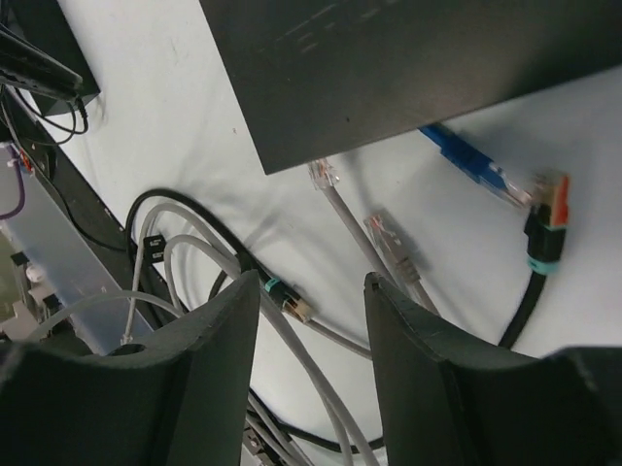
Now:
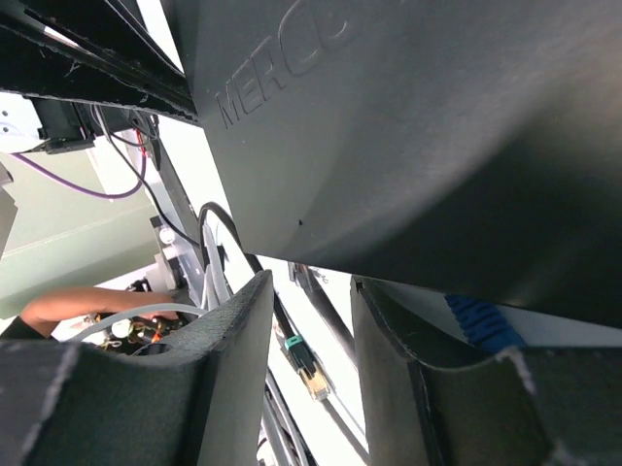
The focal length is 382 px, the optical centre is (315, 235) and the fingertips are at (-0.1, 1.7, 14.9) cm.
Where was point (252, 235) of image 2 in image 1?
[280, 150]
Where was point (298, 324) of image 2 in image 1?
[275, 268]
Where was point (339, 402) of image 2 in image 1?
[324, 319]
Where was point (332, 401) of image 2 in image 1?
[320, 320]
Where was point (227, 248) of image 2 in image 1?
[173, 232]
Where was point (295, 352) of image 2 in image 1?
[277, 289]
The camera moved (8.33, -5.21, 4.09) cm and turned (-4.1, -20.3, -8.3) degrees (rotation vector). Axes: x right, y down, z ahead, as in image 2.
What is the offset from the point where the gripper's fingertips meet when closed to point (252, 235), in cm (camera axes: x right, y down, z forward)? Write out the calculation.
In image 1: (280, 150)
Lens distortion: small
With the camera's turn undone = (280, 150) rotated by (4.1, 20.3, 8.3) degrees = (434, 123)
Parallax in x = 434 - 252 = 182 px
Pixels from centre = 434 - 315 = 119 px
Depth = (focal length · move right - pixels from centre · move ahead) / parallax = (382 · 8.33 - 119 · 4.09) / 182 = (3182.06 - 486.71) / 182 = 2695.35 / 182 = 14.8 cm
Right of the camera = (x - centre x) · depth / focal length = (252 - 315) · 14.8 / 382 = -2.4 cm
Down from the camera = (y - centre y) · depth / focal length = (235 - 235) · 14.8 / 382 = 0.0 cm
Offset = (right, down, depth) - fingertips = (-2.4, 0.0, 14.8) - (-0.1, 1.7, 14.9) = (-2.3, -1.7, -0.1) cm
Between the fingers? maybe
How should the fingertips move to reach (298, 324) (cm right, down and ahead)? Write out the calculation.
In image 1: (275, 268)
Lens distortion: small
With the camera's turn undone = (275, 268) rotated by (4.1, 20.3, 8.3) degrees = (410, 245)
Parallax in x = 410 - 298 = 112 px
Pixels from centre = 410 - 315 = 95 px
Depth = (focal length · move right - pixels from centre · move ahead) / parallax = (382 · 8.33 - 95 · 4.09) / 112 = (3182.06 - 388.55) / 112 = 2793.51 / 112 = 24.9 cm
Right of the camera = (x - centre x) · depth / focal length = (298 - 315) · 24.9 / 382 = -1.1 cm
Down from the camera = (y - centre y) · depth / focal length = (324 - 235) · 24.9 / 382 = 5.8 cm
Offset = (right, down, depth) - fingertips = (-1.1, 5.8, 24.9) - (-0.1, 1.7, 14.9) = (-1.0, 4.1, 10.0) cm
Between the fingers? no
